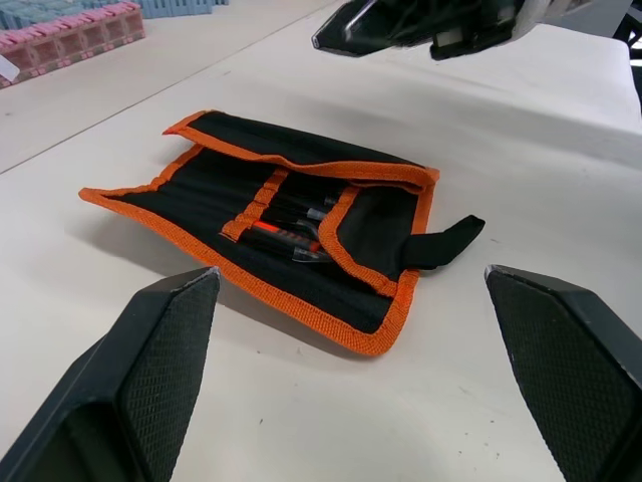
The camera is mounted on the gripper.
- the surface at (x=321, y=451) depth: 139 mm
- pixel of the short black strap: (x=446, y=242)
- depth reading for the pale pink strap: pale pink strap not found
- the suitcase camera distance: not in the image
